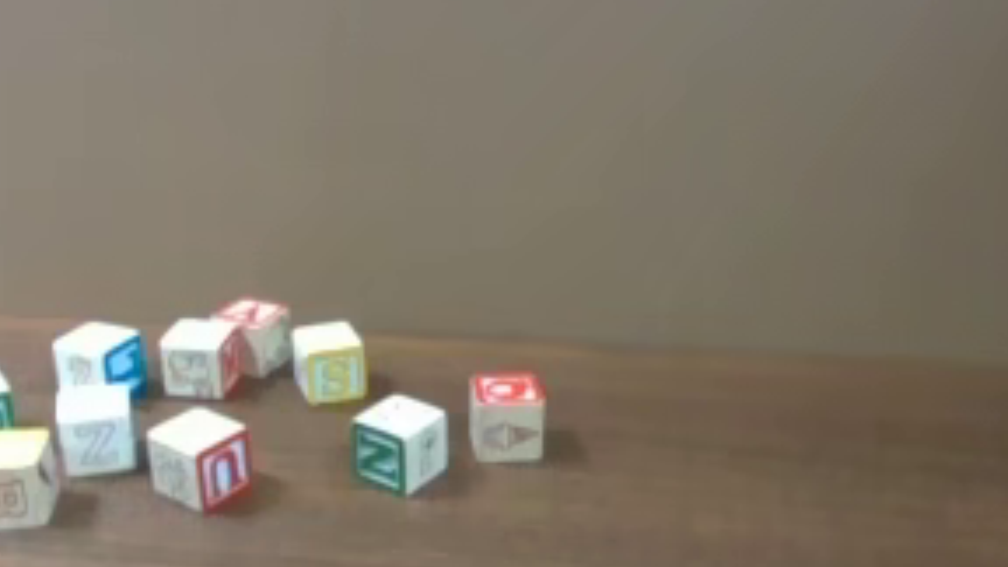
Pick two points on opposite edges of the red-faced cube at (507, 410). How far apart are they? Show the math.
Physical size ≈ 4.0 cm
Opposite edges: (507, 372), (507, 460)
Apparent size = 460 - 372 = 88 px
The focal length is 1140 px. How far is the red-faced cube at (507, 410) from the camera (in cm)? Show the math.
Distance from the camera = focal length × physical size / apparent size = 1140 × 4.0 / 88 = 51.8 cm
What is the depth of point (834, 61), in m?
0.560
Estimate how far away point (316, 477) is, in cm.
50.2
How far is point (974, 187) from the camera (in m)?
0.581
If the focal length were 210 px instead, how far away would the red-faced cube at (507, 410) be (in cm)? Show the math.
Distance from the camera = focal length × physical size / apparent size = 210 × 4.0 / 88 = 9.5 cm
